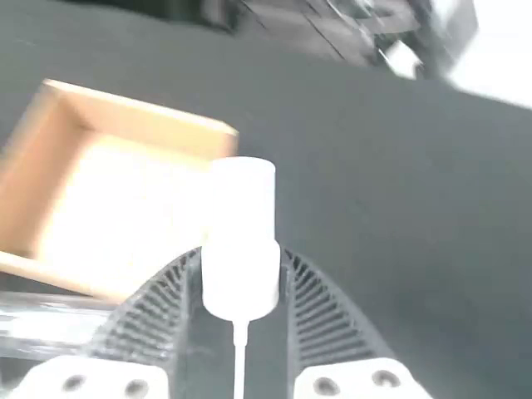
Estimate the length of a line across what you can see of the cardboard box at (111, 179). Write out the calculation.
Real span ≈ 15.6 cm
Edges: (81, 291), (133, 100)
Apparent span = √((133 − 81)² + (291 − 100)²) = 198 px
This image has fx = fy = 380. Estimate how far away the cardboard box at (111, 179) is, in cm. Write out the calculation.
Distance = focal length × real span ÷ apparent span = 380 × 15.6 ÷ 198 = 29.9 cm
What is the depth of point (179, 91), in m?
0.373
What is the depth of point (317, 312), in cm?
9.9
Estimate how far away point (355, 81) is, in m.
0.393
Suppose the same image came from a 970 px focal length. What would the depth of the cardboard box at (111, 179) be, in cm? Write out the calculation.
Distance = focal length × real span ÷ apparent span = 970 × 15.6 ÷ 198 = 76.4 cm
